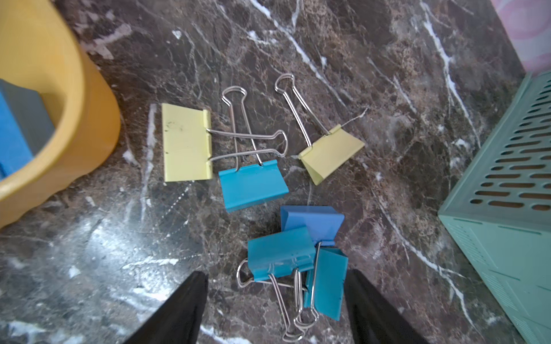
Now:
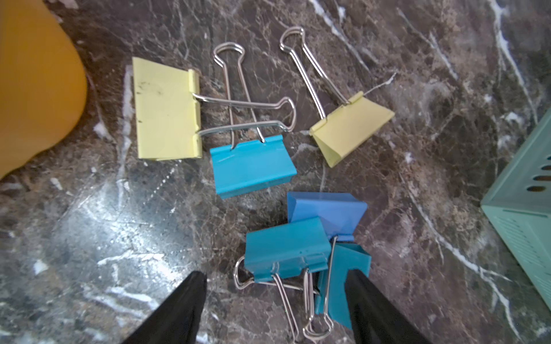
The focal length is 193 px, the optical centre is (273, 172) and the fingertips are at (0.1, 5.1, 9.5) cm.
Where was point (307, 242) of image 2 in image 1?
[297, 247]
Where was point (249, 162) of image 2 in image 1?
[250, 182]
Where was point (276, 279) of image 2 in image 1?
[272, 278]
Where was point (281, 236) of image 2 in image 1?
[276, 242]
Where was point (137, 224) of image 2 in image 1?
[156, 234]
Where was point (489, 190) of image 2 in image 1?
[444, 202]
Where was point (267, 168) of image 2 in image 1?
[264, 187]
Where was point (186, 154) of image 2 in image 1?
[200, 176]
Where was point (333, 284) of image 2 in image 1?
[318, 282]
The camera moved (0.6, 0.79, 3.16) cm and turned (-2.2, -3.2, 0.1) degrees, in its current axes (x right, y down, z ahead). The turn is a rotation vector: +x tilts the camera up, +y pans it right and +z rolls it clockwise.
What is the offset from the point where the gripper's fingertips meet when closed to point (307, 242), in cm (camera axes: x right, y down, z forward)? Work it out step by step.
Same point in image 1: (297, 247)
Lens distortion: small
Corrected for the turn = (297, 247) rotated by (2.2, 3.2, -0.1) degrees = (308, 239)
Shift in y = 239 − 242 = -3 px, too small to triangulate
Estimated depth ≈ 11.5 cm
Right of the camera ≈ 2.0 cm
Down from the camera ≈ 3.9 cm
Offset = (right, down, depth) − fingertips = (2.0, 3.9, 11.5) − (0.1, 5.1, 9.5) = (1.9, -1.2, 2.0) cm
If I closed now, would that point be between the fingertips? no
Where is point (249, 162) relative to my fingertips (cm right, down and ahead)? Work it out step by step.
Same point in image 1: (250, 182)
Lens distortion: small, but non-square pixels can throw off triangulation
Estimated depth ≈ 12.5 cm
Right of the camera = (x − centre x) × depth / focal length = (249 − 273) × 12.5 / 193 = -1.6 cm
Down from the camera = (y − centre y) × depth / focal length = (162 − 172) × 12.5 / 193 = -0.6 cm
Offset = (right, down, depth) − fingertips = (-1.6, -0.6, 12.5) − (0.1, 5.1, 9.5) = (-1.7, -5.7, 3.0) cm
If I closed now, would that point be between the fingertips? no
